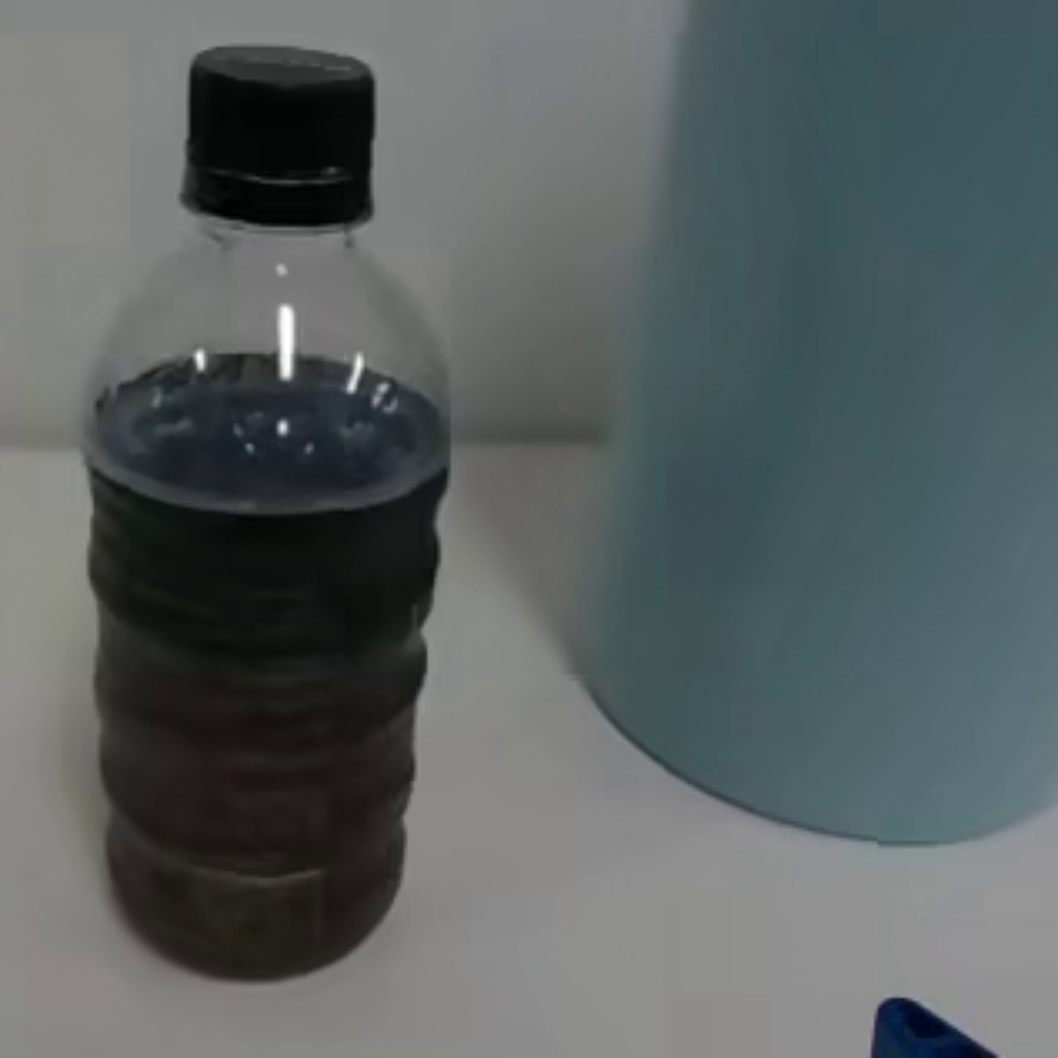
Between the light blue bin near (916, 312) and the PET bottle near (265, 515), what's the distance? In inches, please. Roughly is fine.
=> 6in.
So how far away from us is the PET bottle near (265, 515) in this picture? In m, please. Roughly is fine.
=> 0.22m.
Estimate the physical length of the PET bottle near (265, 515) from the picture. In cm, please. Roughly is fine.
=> 18cm.
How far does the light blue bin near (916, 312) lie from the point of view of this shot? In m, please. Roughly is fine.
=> 0.26m.
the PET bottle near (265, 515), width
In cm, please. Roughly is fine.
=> 6cm.
